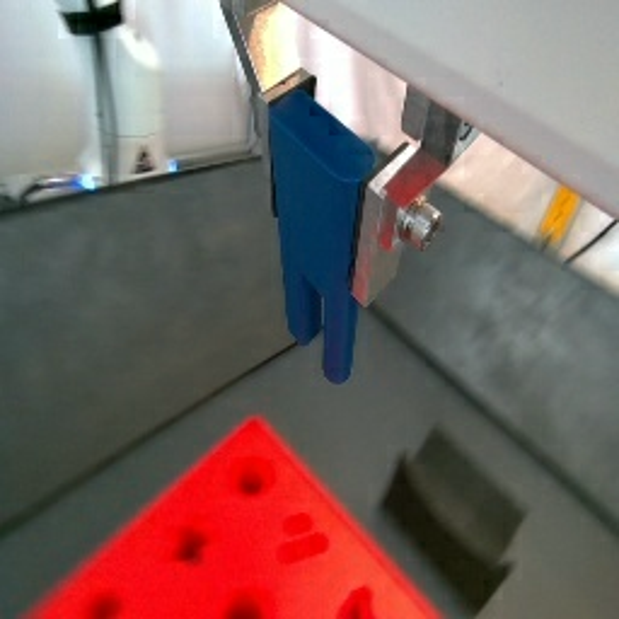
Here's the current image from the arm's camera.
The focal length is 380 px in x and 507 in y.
Where along the depth axis is point 95,51, counting from the camera? Tell me briefly.
Somewhere near 51.9 cm.
Identify the one closer to the camera: point 562,571 or point 588,211. Answer in a sentence.
Point 562,571 is closest.
Which is farther away in this picture, point 27,276 or point 409,361? Answer in a sentence.
Point 409,361 sits farther back.
